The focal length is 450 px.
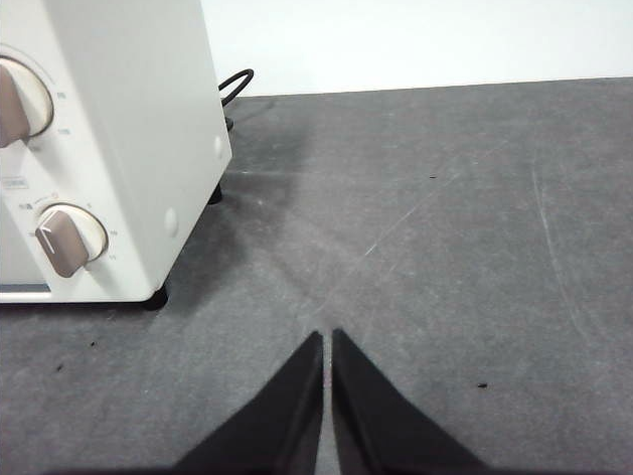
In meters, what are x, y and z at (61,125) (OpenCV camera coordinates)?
(-0.119, -0.053, 0.215)

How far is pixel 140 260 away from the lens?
0.860 ft

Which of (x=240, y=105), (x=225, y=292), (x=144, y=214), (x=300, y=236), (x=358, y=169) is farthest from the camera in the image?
(x=240, y=105)

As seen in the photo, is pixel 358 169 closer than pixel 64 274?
No

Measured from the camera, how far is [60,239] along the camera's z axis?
237 mm

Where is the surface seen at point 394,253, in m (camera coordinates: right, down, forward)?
(0.060, 0.012, 0.345)

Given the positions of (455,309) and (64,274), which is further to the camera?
(455,309)

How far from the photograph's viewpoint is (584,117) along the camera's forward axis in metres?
0.53

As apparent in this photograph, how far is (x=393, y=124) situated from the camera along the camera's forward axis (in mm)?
564

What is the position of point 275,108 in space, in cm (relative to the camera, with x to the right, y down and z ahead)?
(-5.9, -18.5, 65.0)

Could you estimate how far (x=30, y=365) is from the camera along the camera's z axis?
27.8cm

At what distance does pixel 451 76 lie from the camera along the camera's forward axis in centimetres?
66.1

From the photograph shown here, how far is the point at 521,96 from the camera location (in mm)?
611

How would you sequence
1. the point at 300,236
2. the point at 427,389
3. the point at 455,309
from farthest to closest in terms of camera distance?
1. the point at 300,236
2. the point at 455,309
3. the point at 427,389

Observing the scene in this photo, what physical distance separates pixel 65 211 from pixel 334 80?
51.1 cm

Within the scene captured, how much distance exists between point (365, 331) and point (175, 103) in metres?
0.20

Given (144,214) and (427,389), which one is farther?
(144,214)

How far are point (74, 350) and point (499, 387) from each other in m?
0.25

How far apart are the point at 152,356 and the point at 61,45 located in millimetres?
174

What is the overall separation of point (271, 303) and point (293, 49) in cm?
46.9

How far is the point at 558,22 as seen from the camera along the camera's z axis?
0.61 m

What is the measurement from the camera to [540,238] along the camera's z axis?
0.34 m

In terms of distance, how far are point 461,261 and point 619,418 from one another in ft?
0.45
